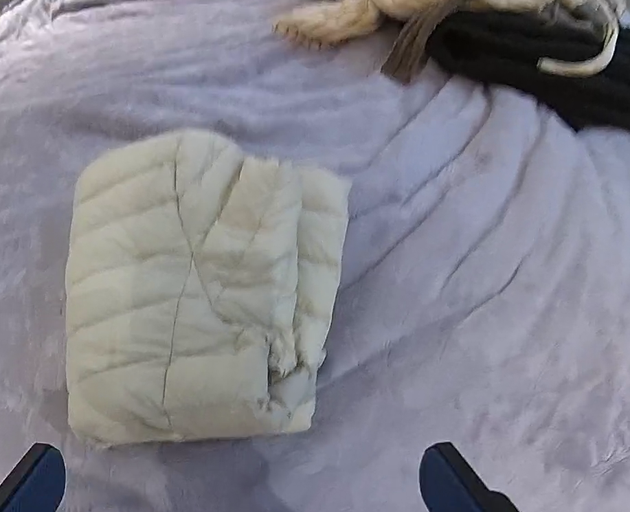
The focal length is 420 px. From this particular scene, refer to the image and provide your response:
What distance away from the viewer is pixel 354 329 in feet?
1.065

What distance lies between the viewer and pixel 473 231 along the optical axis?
0.350 meters

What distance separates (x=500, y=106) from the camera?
1.371ft

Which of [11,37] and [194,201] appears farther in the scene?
[11,37]

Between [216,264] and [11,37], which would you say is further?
[11,37]

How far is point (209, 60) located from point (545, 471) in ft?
2.021

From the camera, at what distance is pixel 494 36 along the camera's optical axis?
430 mm

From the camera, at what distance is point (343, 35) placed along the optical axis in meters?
0.544

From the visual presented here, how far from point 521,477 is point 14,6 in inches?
61.32

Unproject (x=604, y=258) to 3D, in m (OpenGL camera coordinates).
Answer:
(0.262, 0.010, -0.316)

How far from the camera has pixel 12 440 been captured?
0.266 metres

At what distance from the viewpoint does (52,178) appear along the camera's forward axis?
434mm

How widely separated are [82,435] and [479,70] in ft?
1.760

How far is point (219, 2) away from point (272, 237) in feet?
2.037

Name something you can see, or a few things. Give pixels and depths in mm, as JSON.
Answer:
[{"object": "jacket", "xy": [203, 291], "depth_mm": 299}]

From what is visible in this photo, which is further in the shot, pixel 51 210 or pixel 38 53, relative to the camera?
pixel 38 53

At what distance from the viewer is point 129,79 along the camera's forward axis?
0.542 metres

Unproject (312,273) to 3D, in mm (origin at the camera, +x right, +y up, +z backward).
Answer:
(-1, -12, -297)
